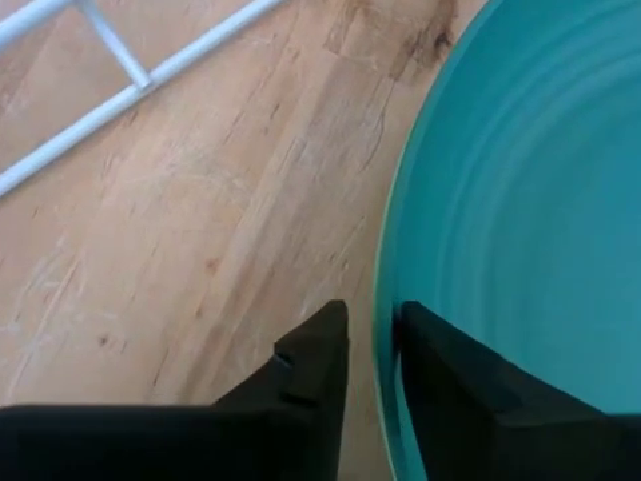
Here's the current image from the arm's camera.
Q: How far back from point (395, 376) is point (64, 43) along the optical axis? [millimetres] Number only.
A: 45
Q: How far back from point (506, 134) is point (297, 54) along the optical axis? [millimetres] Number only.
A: 22
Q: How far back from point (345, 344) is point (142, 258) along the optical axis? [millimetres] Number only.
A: 56
